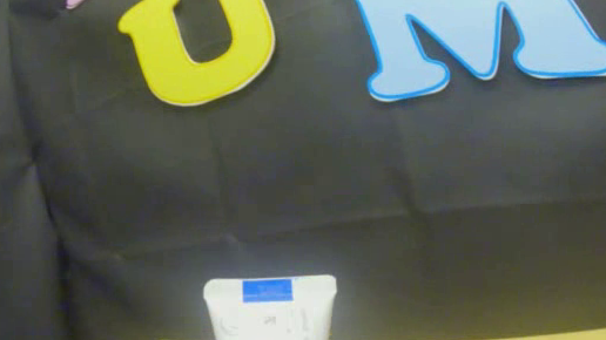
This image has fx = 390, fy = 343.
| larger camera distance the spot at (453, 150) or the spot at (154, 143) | the spot at (154, 143) |
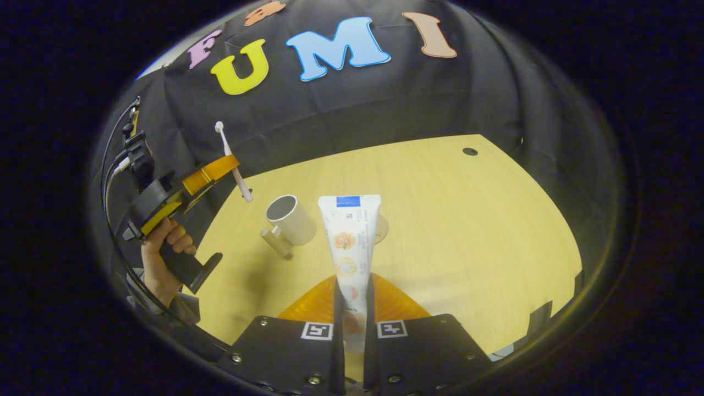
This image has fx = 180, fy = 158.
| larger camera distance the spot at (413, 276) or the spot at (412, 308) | the spot at (413, 276) |
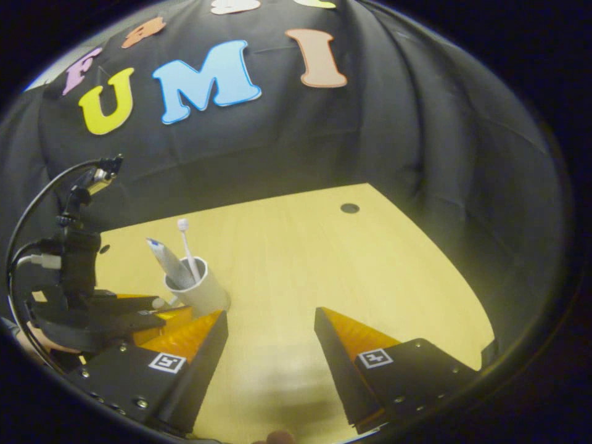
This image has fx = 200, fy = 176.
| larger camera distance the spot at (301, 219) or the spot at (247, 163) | the spot at (247, 163) |
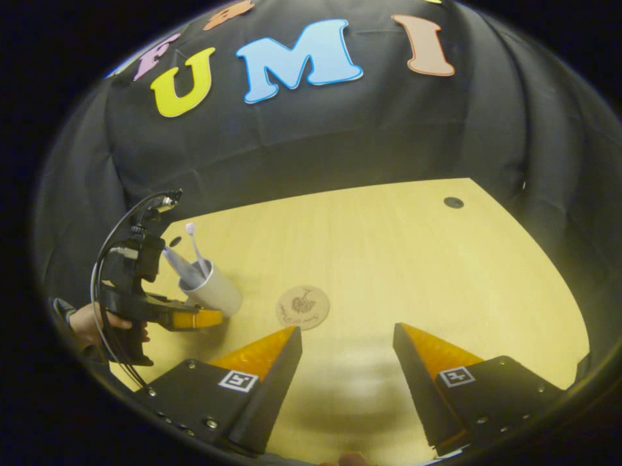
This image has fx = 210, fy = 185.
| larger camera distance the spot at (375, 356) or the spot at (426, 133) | the spot at (426, 133) |
